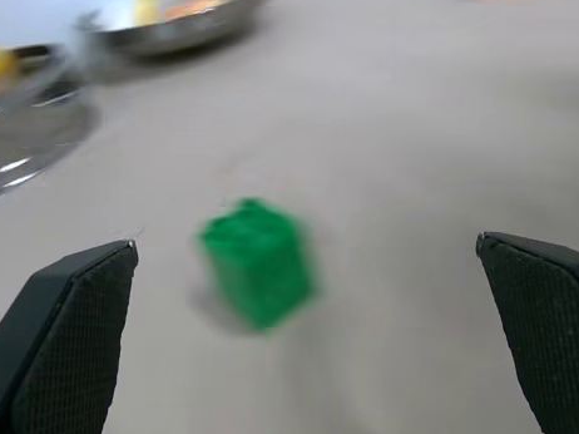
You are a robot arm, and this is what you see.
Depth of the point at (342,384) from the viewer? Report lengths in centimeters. Depth: 16.5 centimeters.
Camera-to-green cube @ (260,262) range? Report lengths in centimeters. Roughly 17.7 centimeters.
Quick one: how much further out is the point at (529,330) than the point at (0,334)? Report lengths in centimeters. It's 2.3 centimeters farther away.
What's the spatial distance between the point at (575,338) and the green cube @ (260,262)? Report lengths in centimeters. The distance is about 11.7 centimeters.
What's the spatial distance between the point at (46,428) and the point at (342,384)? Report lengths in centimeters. Best guess: 11.8 centimeters.
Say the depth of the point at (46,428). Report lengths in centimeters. 6.1 centimeters.
